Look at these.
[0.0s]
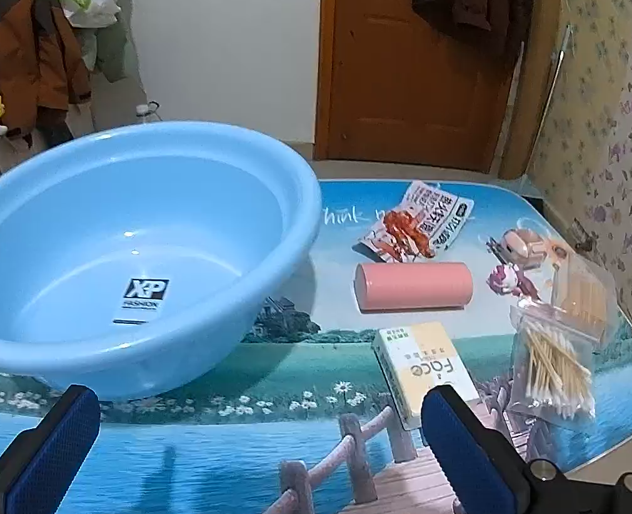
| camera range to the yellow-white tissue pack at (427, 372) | 0.219 m. |
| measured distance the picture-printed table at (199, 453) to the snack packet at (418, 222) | 0.294 m. |
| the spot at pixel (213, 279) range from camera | 0.292 m. |
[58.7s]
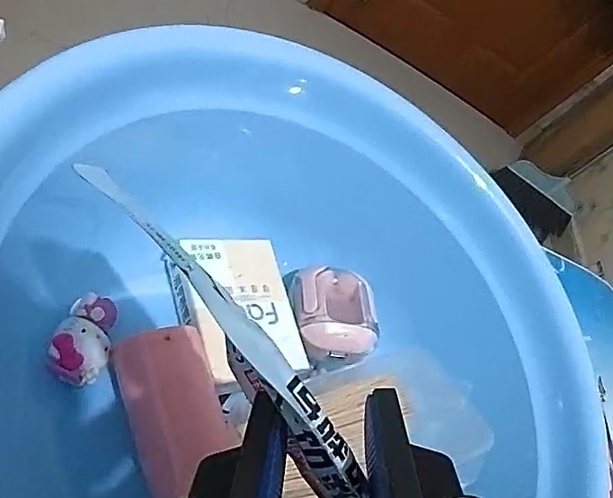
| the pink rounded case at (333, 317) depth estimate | 0.198 m. |
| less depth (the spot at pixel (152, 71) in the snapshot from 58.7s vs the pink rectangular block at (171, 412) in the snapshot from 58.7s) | The pink rectangular block at (171, 412) in the snapshot from 58.7s. |
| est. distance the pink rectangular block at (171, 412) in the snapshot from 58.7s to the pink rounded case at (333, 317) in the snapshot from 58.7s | 0.069 m. |
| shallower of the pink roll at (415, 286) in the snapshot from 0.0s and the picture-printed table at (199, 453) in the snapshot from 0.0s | The picture-printed table. |
